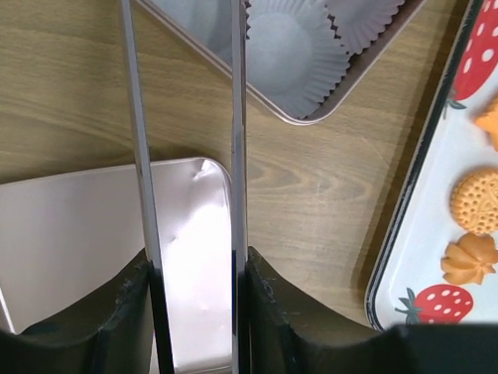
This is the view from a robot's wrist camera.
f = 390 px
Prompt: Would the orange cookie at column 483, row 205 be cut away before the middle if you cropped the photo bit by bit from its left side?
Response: No.

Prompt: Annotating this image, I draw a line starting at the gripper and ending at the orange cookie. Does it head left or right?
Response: Right.

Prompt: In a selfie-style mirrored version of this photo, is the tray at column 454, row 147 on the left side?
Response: Yes.

